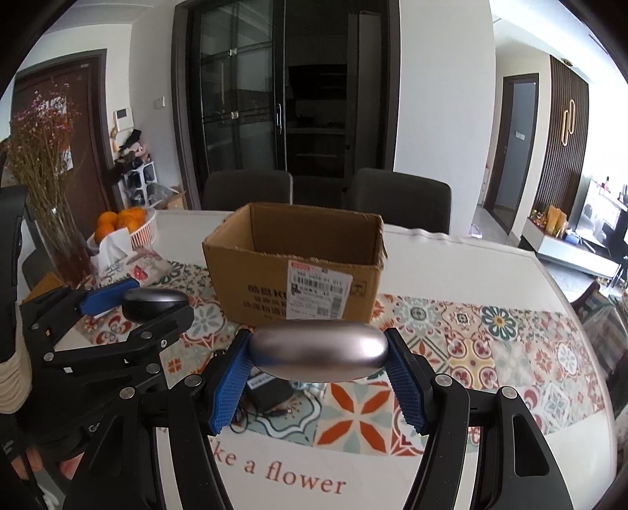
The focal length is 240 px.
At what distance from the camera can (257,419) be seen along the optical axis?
10.13 inches

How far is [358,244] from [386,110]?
3.974 feet

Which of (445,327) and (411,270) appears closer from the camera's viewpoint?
(445,327)

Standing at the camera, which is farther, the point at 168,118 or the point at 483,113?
the point at 168,118

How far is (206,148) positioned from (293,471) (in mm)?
1969

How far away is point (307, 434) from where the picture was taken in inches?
9.60

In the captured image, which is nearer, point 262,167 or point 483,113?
point 483,113

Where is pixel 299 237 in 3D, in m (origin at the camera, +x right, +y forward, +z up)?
(-0.032, 0.421, 0.058)

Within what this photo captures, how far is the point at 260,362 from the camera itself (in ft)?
0.308

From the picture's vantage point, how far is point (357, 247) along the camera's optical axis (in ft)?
1.326

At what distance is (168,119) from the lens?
4.363ft

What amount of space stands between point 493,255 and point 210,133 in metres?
1.878

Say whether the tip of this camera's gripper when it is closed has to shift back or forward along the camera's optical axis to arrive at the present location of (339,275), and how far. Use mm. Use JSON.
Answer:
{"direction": "forward", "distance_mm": 139}

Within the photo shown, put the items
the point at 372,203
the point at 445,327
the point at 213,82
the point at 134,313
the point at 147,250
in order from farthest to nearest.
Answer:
the point at 213,82, the point at 372,203, the point at 147,250, the point at 445,327, the point at 134,313

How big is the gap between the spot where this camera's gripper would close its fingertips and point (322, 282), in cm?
15.2

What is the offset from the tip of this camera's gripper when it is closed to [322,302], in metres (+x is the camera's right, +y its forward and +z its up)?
(0.005, 0.171, -0.003)

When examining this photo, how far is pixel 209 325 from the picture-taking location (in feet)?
1.246

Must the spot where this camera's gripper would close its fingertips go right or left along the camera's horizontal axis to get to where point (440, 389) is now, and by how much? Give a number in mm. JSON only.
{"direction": "right", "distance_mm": 40}

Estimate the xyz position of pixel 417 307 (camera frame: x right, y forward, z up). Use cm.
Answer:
(18.5, 41.6, -6.9)

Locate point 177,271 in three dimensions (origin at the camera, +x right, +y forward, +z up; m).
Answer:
(-0.327, 0.502, -0.002)

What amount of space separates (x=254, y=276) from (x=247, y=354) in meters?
0.214

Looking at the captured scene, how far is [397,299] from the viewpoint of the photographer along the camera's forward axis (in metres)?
0.434

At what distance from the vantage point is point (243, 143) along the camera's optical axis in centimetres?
150.8

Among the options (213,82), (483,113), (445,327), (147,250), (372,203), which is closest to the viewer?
(445,327)

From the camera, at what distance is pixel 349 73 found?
1.183 meters

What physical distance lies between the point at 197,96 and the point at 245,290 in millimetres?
1813

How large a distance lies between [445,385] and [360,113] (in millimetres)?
1677
